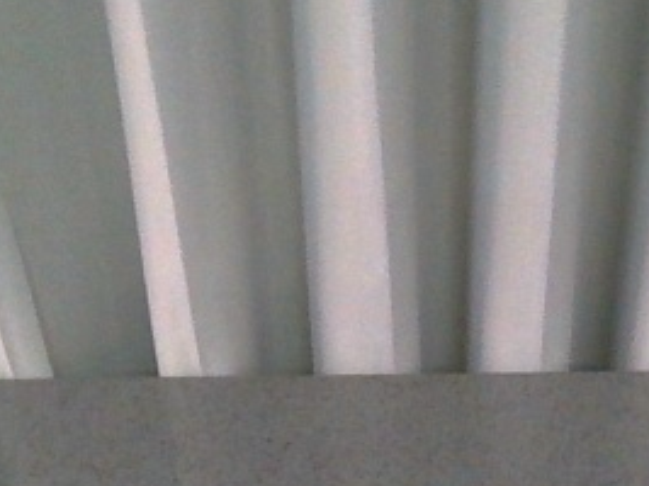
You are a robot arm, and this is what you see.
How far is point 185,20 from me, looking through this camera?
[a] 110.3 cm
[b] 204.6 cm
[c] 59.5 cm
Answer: c
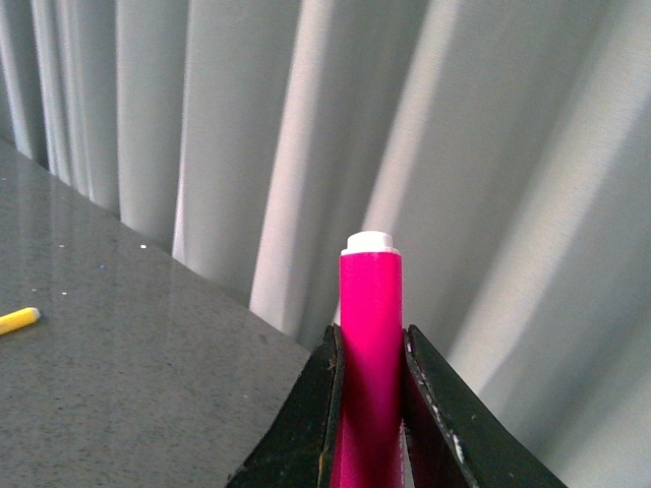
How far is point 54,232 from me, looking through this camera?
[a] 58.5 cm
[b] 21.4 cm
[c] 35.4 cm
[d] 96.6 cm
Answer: a
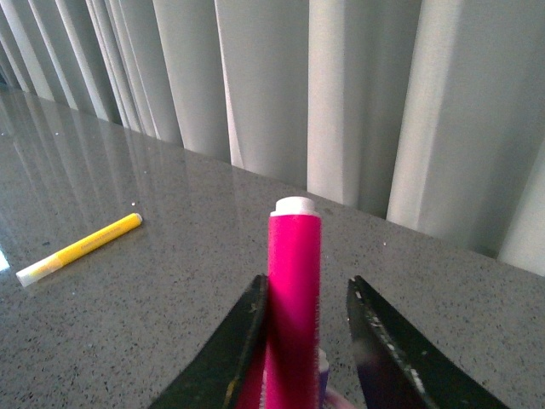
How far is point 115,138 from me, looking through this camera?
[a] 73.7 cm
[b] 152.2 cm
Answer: a
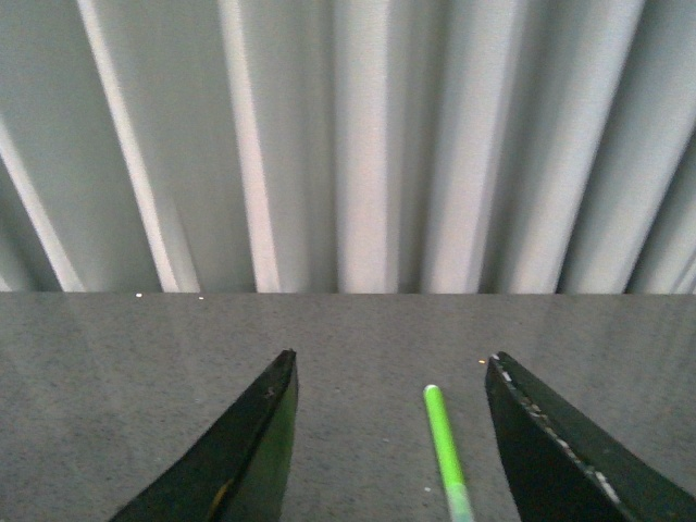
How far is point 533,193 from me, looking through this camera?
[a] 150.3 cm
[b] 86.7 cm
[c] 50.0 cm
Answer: c
